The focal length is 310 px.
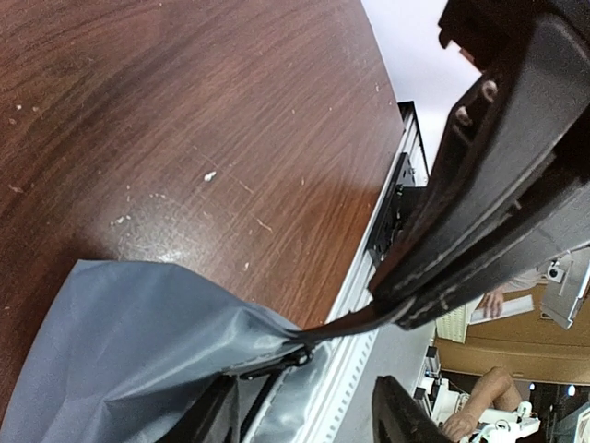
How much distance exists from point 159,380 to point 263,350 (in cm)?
3.3

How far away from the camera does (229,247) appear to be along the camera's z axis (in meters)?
0.191

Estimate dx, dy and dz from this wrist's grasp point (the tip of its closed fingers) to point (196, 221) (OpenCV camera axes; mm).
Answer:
(-62, -58, 77)

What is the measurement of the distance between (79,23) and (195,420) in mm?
171

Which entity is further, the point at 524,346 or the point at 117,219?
the point at 524,346

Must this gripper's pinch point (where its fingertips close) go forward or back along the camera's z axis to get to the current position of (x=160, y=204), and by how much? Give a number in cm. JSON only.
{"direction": "forward", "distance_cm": 5.7}

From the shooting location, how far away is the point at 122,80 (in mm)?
124

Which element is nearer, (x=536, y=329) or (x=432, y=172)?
(x=432, y=172)

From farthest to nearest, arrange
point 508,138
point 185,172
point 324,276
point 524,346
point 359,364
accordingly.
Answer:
point 524,346 → point 359,364 → point 324,276 → point 185,172 → point 508,138

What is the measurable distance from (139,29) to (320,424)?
367 millimetres

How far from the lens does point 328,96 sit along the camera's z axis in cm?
28.5

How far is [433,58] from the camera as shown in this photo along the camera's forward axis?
41.4cm

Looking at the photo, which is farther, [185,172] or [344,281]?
[344,281]

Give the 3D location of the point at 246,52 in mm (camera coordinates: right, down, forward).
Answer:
(-40, -126, 193)

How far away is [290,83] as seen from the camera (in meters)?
0.235

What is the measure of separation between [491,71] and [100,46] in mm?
164

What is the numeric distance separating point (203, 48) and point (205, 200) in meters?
0.096

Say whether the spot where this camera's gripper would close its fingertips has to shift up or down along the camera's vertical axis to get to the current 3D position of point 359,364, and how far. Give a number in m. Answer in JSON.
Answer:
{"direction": "down", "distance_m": 0.113}

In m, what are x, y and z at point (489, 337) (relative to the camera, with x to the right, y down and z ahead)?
(1.597, 0.911, 2.226)

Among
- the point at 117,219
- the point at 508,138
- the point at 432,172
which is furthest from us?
the point at 117,219

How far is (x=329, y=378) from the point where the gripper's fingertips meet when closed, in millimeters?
233

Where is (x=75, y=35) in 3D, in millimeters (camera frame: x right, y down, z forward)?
(-108, -92, 99)

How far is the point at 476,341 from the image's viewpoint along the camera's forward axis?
227.0cm

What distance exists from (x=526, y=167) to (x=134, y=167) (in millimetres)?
156

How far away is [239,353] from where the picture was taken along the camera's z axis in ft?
0.267

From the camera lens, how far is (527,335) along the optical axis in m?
2.054

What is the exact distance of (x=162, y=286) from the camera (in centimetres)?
9.8
